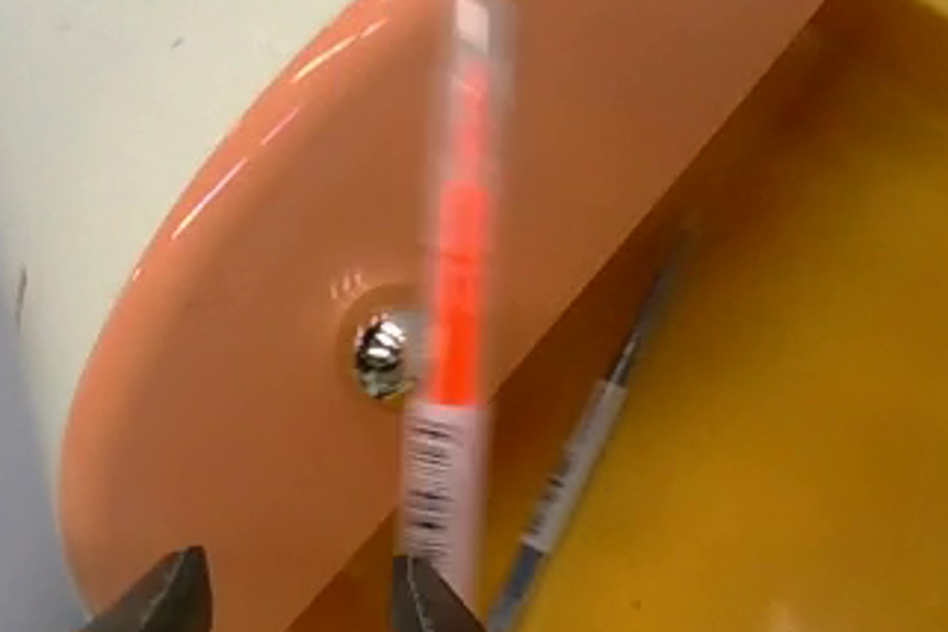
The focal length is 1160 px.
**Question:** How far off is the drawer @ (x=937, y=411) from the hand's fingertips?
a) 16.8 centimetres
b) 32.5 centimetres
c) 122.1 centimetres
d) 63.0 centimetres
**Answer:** a

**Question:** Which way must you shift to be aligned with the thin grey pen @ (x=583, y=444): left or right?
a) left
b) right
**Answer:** b

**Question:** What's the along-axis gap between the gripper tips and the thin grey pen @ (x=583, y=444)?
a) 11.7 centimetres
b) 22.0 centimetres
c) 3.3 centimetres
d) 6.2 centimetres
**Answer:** a

